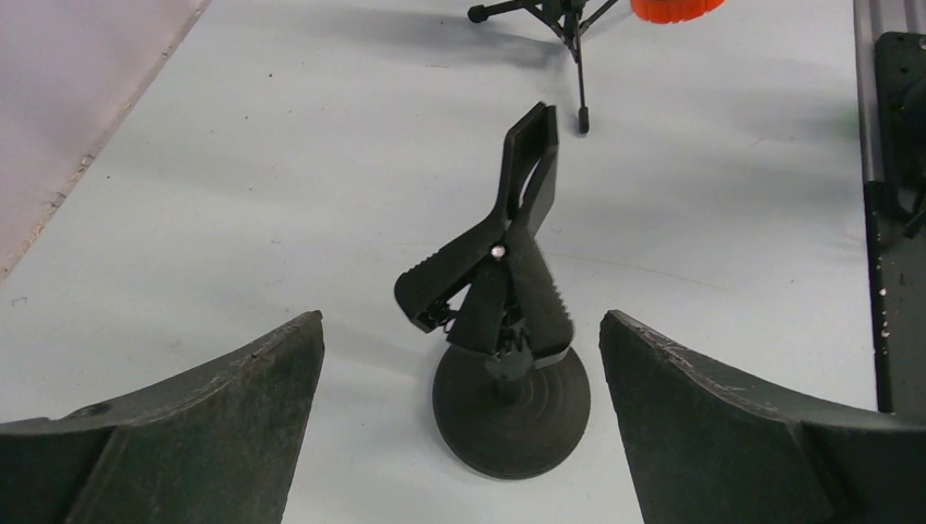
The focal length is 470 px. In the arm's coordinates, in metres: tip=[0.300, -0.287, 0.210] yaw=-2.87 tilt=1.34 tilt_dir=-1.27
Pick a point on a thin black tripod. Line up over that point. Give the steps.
Thin black tripod: at (577, 27)
Where the gripper would land: (461, 322)
Error right in the picture ≈ 0.087 m
Error up in the picture ≈ 0.343 m
Picture right, in the arm's axes = (cos(yaw), sin(yaw)) = (cos(-2.87), sin(-2.87)) = (-0.963, -0.268)
Picture up, in the arm's axes = (-sin(yaw), cos(yaw)) = (0.268, -0.963)
Move = error right * picture right + error up * picture up = 0.087 * (-0.963, -0.268) + 0.343 * (0.268, -0.963) = (0.008, -0.354) m
New position = tip + move = (0.300, -0.287) + (0.008, -0.354) = (0.308, -0.641) m
Length of the move = sqrt(0.008^2 + (-0.354)^2) = 0.354 m
Lined up to begin with (within 0.02 m)? 0.354 >= 0.02, so no
